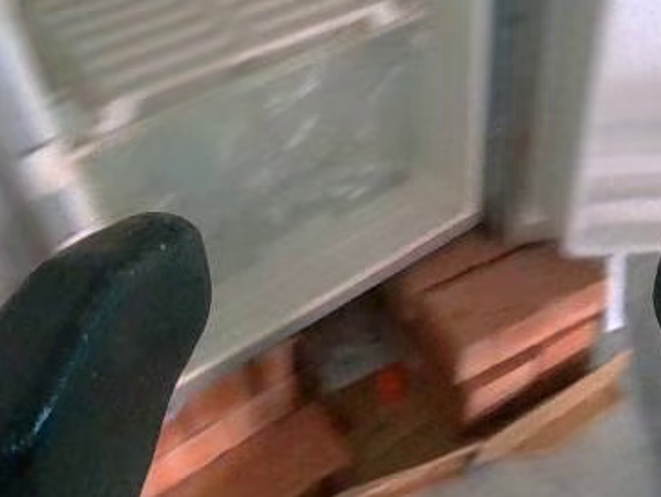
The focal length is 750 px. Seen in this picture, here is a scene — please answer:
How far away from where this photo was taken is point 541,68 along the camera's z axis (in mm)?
636

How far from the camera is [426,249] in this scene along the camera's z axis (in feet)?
2.69

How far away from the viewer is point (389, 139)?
815 millimetres

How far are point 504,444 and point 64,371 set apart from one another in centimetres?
85.0

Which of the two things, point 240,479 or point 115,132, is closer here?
point 115,132

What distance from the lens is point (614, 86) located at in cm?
66.6

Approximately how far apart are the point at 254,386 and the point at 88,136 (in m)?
0.34

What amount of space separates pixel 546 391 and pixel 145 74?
0.58 meters

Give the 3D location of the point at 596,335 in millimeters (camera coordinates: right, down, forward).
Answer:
(319, 104, 875)

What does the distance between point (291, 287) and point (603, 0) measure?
41.3 centimetres

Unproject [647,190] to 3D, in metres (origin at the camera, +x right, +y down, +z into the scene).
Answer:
(0.295, -0.054, 0.669)

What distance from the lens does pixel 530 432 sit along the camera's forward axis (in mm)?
864

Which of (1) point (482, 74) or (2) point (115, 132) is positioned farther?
(1) point (482, 74)

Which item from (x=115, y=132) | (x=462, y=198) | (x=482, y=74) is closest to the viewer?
(x=115, y=132)

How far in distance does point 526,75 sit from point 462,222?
0.709 ft

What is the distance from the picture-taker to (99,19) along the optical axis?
2.257 ft

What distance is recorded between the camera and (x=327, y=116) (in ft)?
2.42

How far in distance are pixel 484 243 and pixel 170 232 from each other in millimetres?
779

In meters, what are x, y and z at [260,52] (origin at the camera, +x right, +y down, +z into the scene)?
(-0.061, -0.170, 0.636)

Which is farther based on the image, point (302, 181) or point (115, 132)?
point (302, 181)

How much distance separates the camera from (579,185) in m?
0.65

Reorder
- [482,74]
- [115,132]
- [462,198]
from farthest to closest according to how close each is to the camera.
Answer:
[462,198], [482,74], [115,132]

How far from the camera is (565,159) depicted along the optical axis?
0.65 meters
